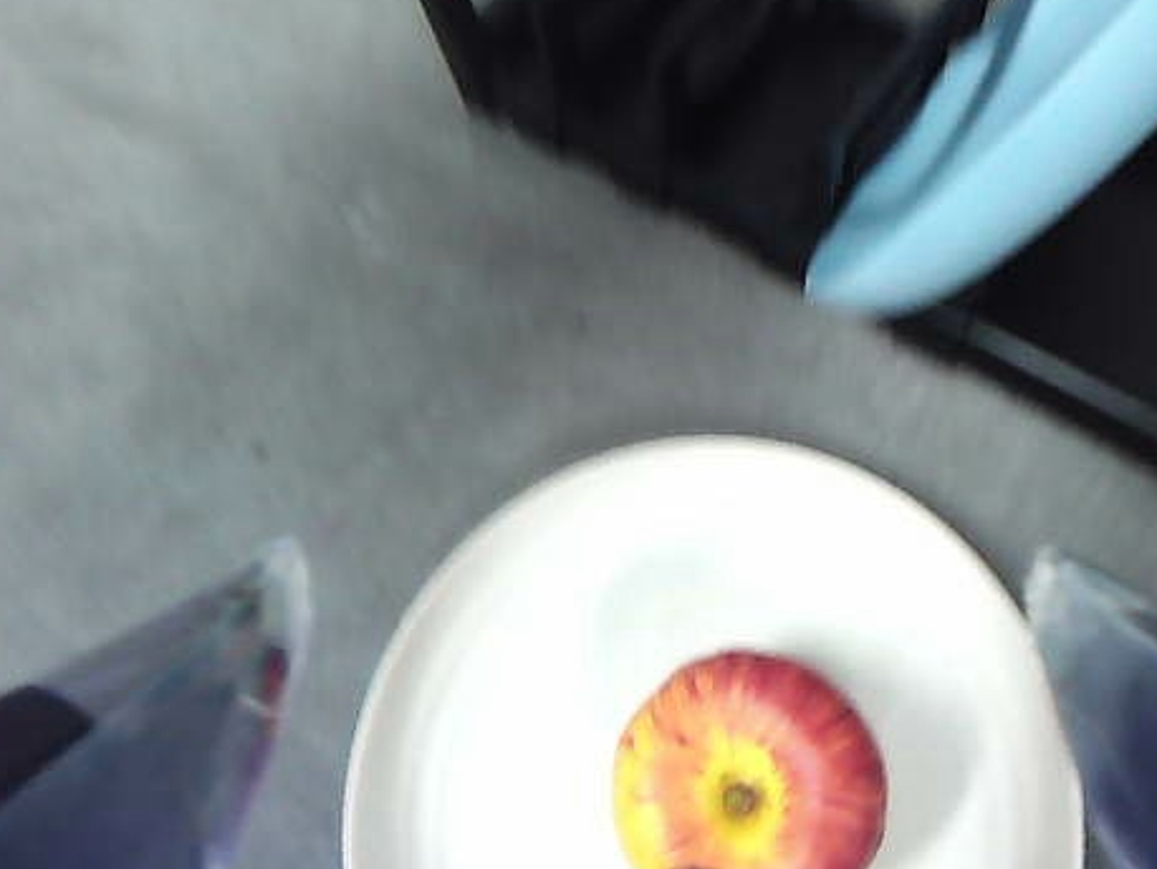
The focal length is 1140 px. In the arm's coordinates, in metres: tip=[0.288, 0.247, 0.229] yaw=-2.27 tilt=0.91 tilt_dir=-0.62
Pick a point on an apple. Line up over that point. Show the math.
Apple: pixel (749, 784)
Going straight down, the gripper lands at: (727, 814)
Offset right in the image ≈ 0.005 m
Offset up in the image ≈ 0.007 m
Image right, in the arm's axes = (cos(yaw), sin(yaw)) = (cos(-2.27), sin(-2.27)) = (-0.644, -0.765)
Image up, in the arm's axes = (-sin(yaw), cos(yaw)) = (0.765, -0.644)
Move = offset right × image right + offset up × image up = 0.005 × (-0.644, -0.765) + 0.007 × (0.765, -0.644) = (0.002, -0.008) m
Target = tip + move = (0.288, 0.247) + (0.002, -0.008) = (0.290, 0.239) m
Length of the move = √(0.002² + (-0.008)²) = 0.008 m
Lined up before moving (within 0.02 m)? 0.008 < 0.02, so yes
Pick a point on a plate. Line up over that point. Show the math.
Plate: pixel (506, 749)
Going straight down, the gripper lands at: (727, 814)
Offset right in the image ≈ -0.067 m
Offset up in the image ≈ 0.027 m
Image right, in the arm's axes = (cos(yaw), sin(yaw)) = (cos(-2.27), sin(-2.27)) = (-0.644, -0.765)
Image up, in the arm's axes = (-sin(yaw), cos(yaw)) = (0.765, -0.644)
Move = offset right × image right + offset up × image up = -0.067 × (-0.644, -0.765) + 0.027 × (0.765, -0.644) = (0.064, 0.034) m
Target = tip + move = (0.288, 0.247) + (0.064, 0.034) = (0.352, 0.281) m
Length of the move = √(0.064² + 0.034²) = 0.072 m
Lined up before moving (within 0.02 m)? 0.072 ≥ 0.02, so no
